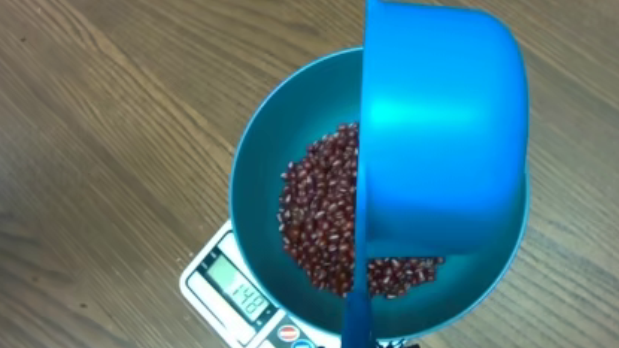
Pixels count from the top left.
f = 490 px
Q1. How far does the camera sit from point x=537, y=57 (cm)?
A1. It's roughly 36.4cm from the lens.

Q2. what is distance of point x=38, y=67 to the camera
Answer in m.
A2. Looks like 0.464m.

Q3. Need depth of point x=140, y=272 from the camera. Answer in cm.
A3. About 39.5cm from the camera.

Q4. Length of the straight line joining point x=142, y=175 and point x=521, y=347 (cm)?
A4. Estimated: 32.2cm.

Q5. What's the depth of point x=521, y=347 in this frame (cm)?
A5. The camera is 31.7cm from point x=521, y=347.

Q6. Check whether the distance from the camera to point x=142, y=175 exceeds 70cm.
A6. no

